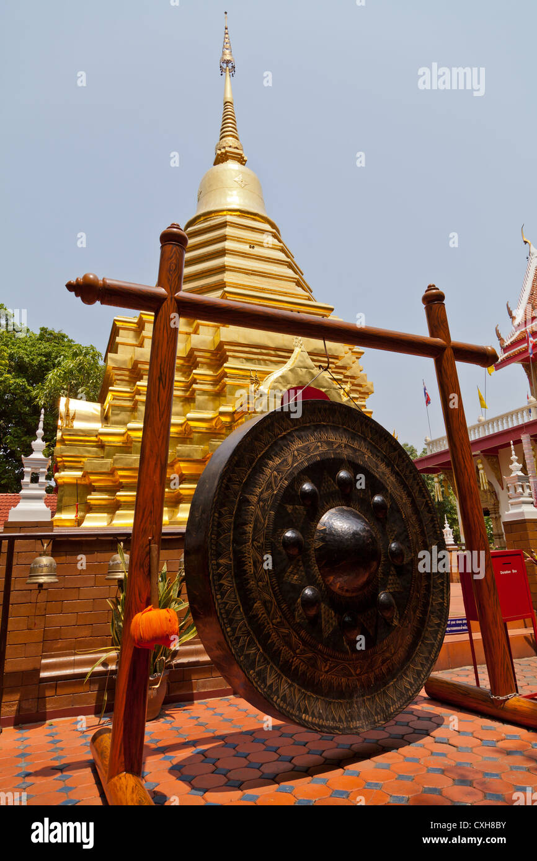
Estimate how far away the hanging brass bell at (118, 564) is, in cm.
450.8
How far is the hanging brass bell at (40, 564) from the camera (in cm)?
405.5
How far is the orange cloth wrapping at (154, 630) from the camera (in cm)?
231.4
